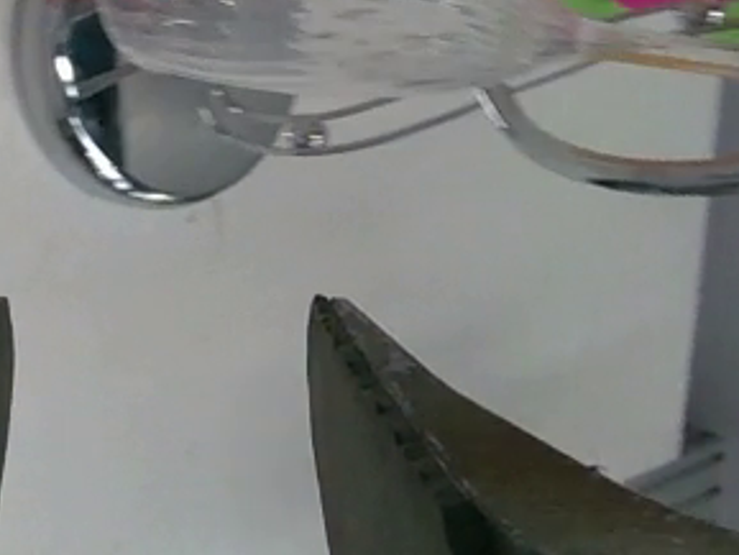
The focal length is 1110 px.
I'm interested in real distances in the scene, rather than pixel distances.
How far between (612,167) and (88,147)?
0.753 ft

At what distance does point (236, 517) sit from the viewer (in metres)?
0.58

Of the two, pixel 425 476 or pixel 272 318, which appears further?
pixel 272 318

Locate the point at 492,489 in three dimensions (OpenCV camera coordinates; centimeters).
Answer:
(0.8, 1.5, 8.6)

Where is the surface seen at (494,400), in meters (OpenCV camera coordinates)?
(0.074, 0.076, 0.733)

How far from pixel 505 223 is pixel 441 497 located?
630 millimetres

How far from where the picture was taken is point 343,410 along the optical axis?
12.2 centimetres

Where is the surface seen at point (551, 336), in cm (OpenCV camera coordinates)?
(11.4, 3.7, 76.7)

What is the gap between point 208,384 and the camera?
0.55 metres

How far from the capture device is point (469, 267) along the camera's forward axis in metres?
0.69

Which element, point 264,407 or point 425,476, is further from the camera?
point 264,407

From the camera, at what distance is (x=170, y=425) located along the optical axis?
53.3 centimetres

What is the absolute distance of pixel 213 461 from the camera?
0.56 meters

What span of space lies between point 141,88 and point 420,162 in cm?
21.5

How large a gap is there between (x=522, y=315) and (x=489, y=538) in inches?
26.34

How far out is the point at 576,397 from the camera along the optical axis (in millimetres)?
807

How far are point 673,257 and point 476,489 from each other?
81.8 centimetres

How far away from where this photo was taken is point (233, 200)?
53.6 cm

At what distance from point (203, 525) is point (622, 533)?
0.51 m

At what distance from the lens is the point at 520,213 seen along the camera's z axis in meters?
0.72
